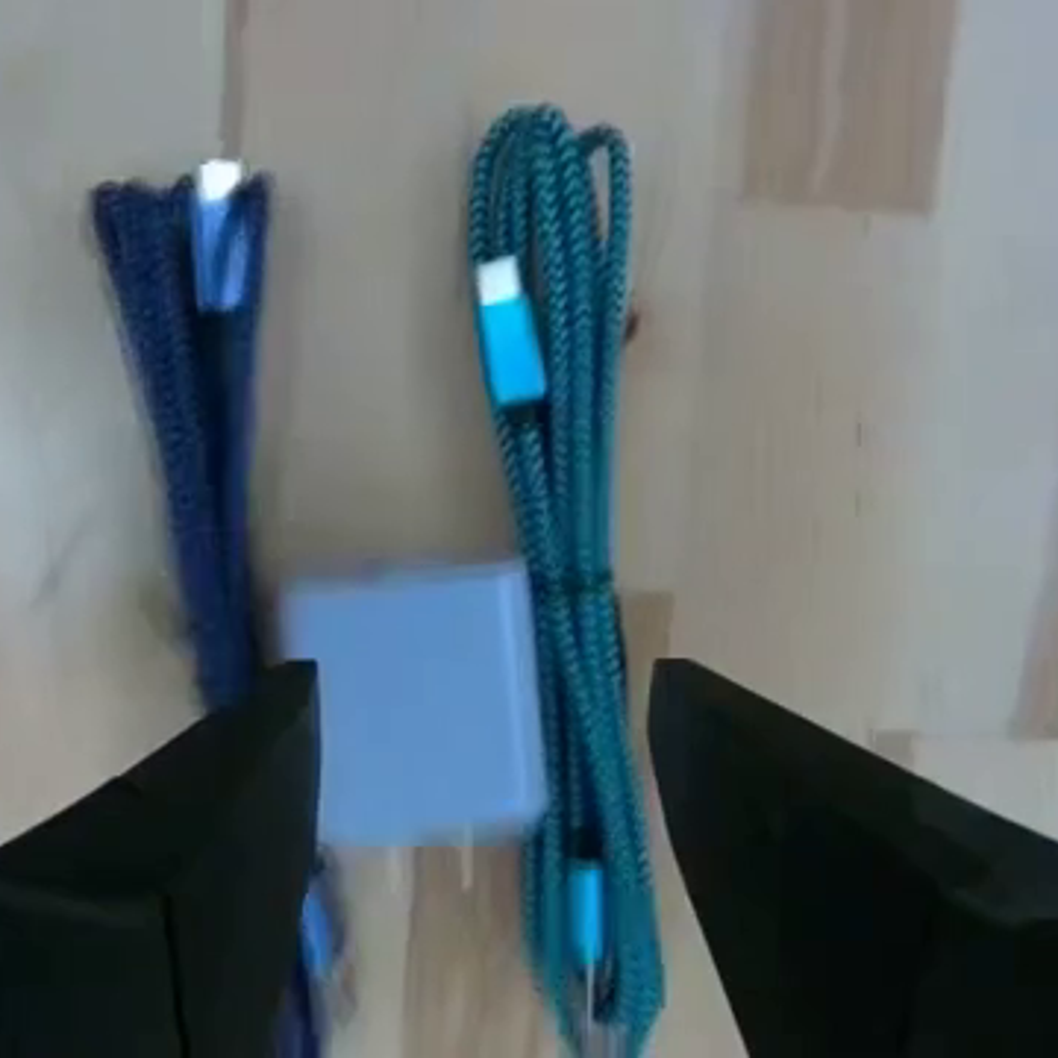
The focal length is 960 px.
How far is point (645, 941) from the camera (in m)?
0.177
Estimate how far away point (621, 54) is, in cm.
17.3
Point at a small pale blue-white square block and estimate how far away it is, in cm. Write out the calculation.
Position in the image: (409, 709)
Edges: (400, 571), (426, 841)
Size in pixels = √((426 − 400)² + (841 − 571)²) = 271 px
Physical size ≈ 4.5 cm
Depth = focal length × physical size / size in pixels = 960 × 4.5 / 271 = 15.9 cm
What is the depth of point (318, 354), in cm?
17.5
